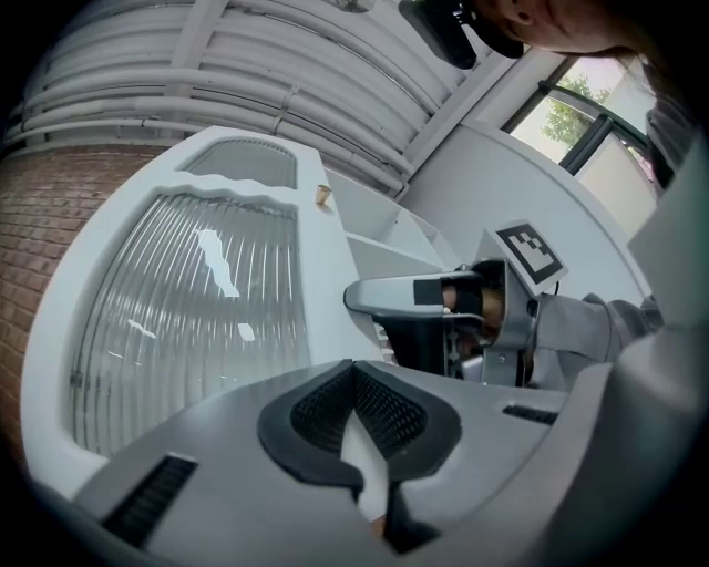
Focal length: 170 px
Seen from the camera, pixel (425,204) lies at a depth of 1307 millimetres.
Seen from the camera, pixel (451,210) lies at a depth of 1115 millimetres.
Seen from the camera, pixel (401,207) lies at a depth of 661 millimetres.
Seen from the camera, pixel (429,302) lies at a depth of 108 millimetres.
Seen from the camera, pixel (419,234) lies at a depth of 583 millimetres.
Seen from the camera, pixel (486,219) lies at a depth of 896 millimetres.
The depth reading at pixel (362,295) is 126 millimetres.
